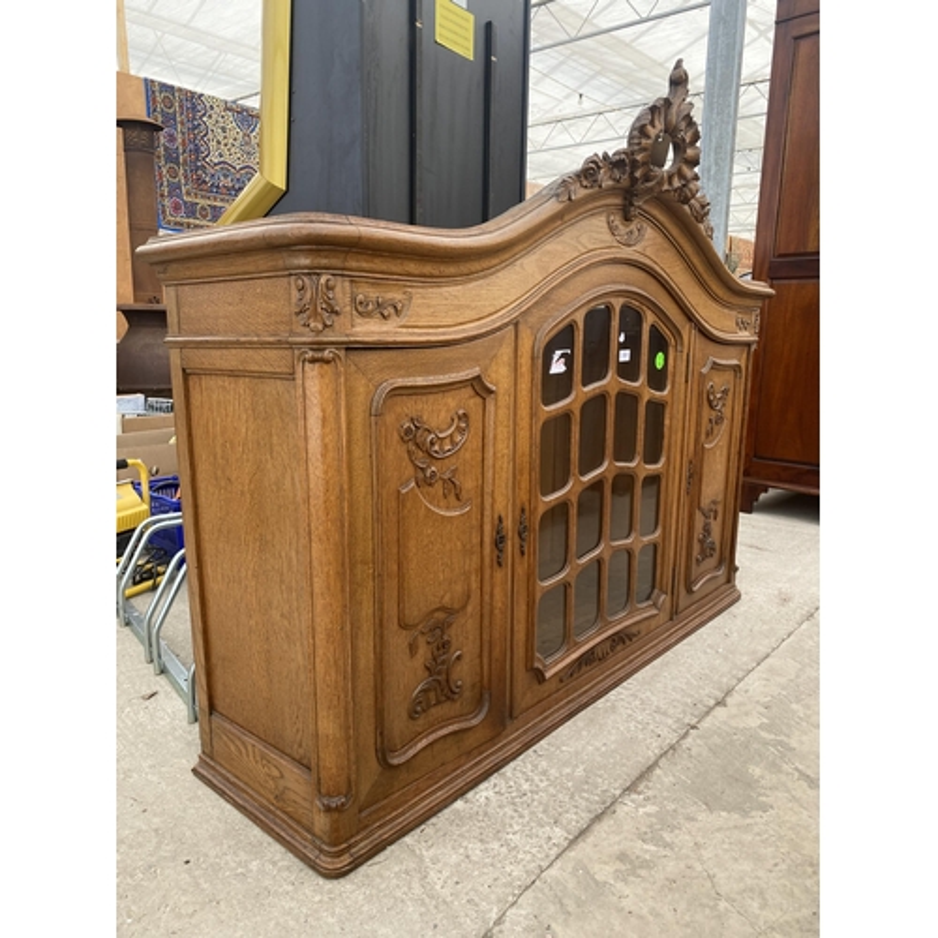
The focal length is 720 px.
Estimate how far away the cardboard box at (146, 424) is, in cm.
374.0
